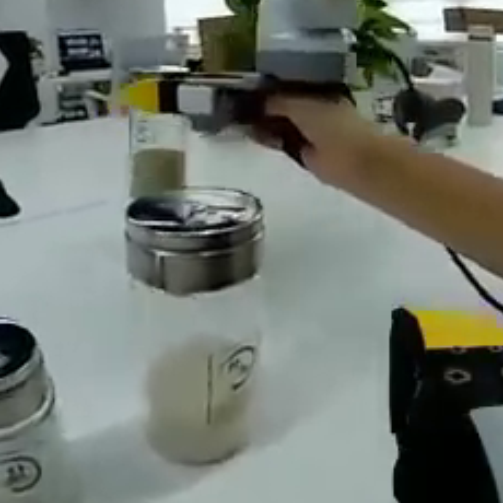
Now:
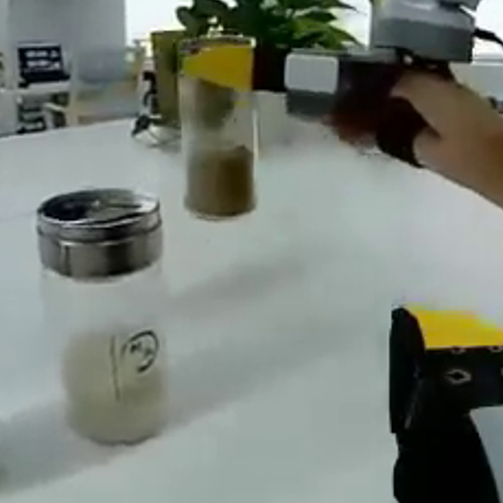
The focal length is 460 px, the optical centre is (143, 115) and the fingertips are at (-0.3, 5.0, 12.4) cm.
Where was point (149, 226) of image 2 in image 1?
[254, 235]
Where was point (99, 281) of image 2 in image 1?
[197, 294]
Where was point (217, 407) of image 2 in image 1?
[300, 421]
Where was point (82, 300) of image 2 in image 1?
[176, 315]
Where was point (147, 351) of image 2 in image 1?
[244, 367]
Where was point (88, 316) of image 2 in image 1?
[183, 331]
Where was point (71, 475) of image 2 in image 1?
out of view
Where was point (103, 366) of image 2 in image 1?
[198, 386]
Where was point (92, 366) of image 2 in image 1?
[184, 385]
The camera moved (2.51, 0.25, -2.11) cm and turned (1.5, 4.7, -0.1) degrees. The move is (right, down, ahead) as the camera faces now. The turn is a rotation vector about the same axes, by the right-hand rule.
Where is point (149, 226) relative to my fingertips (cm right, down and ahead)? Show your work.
In image 1: (254, 235)
Lens distortion: small
Without the rotation = (254, 235) rotated by (-1.5, -4.7, 0.1) degrees = (215, 246)
Parallax in x = 215 - 149 = 66 px
Pixels from centre = 215 - 143 = 72 px
Depth = (focal length · move right - pixels from centre · move ahead) / parallax = (460 · 2.51 - 72 · (-2.11)) / 66 = (1154.6 - (-151.92)) / 66 = 1306.52 / 66 = 19.8 cm
Right of the camera ≈ 0.3 cm
Down from the camera ≈ 4.9 cm
From the fingertips = (right, down, depth) - fingertips = (0.3, 4.9, 19.8) - (-0.3, 5.0, 12.4) = (0.6, -0.1, 7.4) cm
Would closing now pinch that exact spot? no
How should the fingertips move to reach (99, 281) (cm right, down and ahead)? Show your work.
In image 1: (197, 294)
Lens distortion: too large to triangulate
Depth by eye ≈ 17.7 cm
Right of the camera ≈ -1.8 cm
Down from the camera ≈ 6.7 cm
From the fingertips = (right, down, depth) - fingertips = (-1.8, 6.7, 17.7) - (-0.3, 5.0, 12.4) = (-1.5, 1.7, 5.3) cm
Would closing now pinch that exact spot? no
